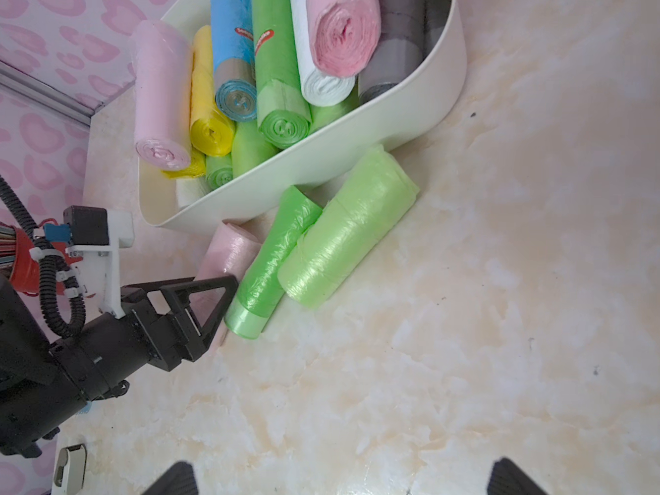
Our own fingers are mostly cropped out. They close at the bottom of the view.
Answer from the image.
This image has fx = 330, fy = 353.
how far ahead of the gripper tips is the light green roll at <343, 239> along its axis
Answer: In the pointing direction, the distance still to close between the jaws and the light green roll at <343, 239> is 0.199 meters.
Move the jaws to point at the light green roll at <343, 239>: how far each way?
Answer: To aim the arm at the light green roll at <343, 239>, jog it 0.004 meters to the right and 0.001 meters up.
